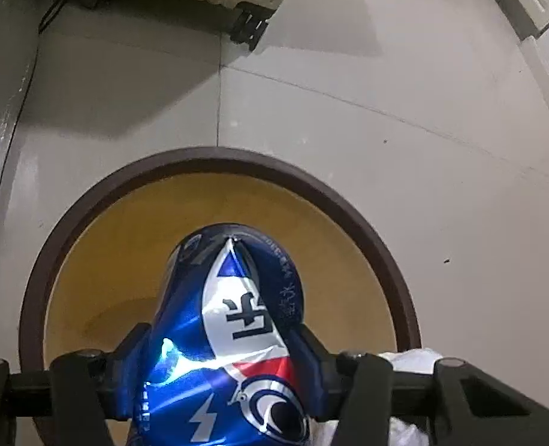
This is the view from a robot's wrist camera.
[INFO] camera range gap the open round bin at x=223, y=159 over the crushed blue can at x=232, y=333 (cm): 15.8
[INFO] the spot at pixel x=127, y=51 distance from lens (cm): 62.3
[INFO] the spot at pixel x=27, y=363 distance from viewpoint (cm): 18.1
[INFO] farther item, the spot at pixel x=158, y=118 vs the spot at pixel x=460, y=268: spot at pixel x=460, y=268
